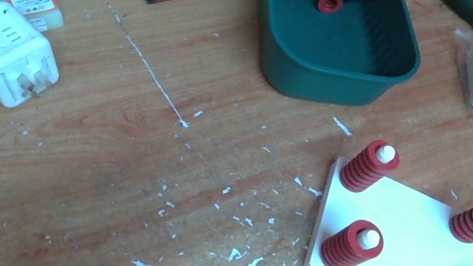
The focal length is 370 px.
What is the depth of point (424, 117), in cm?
43.5
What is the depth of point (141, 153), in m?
0.338
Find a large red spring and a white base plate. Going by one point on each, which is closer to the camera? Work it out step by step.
Large red spring: at (357, 244), depth ≈ 27.0 cm
White base plate: at (422, 252), depth ≈ 33.9 cm
Depths: 27.0 < 33.9
Closer to the camera: large red spring
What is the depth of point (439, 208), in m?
0.364
